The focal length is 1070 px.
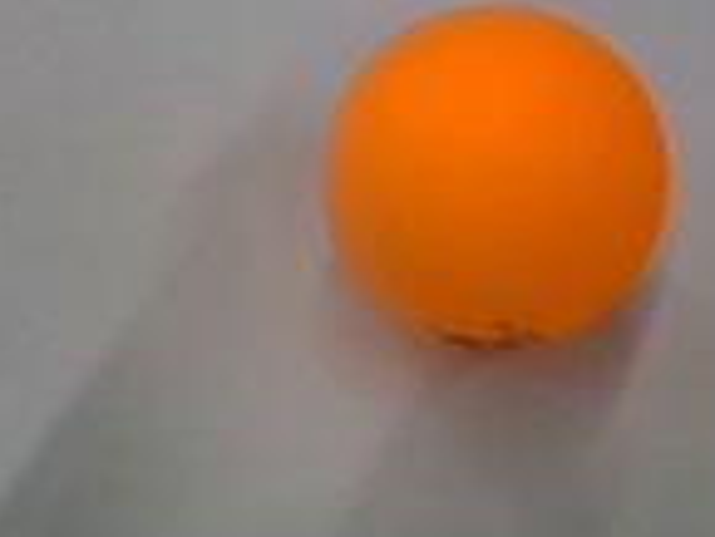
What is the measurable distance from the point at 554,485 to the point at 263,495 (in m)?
0.034

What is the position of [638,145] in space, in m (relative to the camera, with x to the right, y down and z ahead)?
(0.030, -0.013, 0.115)

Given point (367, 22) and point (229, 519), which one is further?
point (367, 22)

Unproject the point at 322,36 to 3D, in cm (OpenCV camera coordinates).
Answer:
(-0.5, -3.6, 16.4)

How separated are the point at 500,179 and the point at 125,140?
0.204 ft

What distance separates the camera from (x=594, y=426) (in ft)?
0.443

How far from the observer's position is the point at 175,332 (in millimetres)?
134

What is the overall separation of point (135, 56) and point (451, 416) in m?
0.071

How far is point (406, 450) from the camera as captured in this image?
0.130 m

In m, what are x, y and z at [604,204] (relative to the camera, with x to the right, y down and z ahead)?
(0.026, -0.007, 0.112)

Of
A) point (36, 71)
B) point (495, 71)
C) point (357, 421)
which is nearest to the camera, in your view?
point (495, 71)

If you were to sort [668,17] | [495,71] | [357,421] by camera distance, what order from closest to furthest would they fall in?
[495,71] < [357,421] < [668,17]

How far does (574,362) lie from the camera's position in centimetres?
13.9

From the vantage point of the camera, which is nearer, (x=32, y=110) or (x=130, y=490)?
(x=130, y=490)

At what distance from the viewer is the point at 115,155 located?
5.79 inches

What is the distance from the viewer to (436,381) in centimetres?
13.5

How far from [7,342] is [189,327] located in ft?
0.073

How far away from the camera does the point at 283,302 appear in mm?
138

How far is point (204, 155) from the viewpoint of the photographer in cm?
14.9

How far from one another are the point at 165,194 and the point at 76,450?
37mm

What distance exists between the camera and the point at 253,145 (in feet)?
0.495

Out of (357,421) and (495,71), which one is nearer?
(495,71)

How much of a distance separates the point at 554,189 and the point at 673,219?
0.163ft
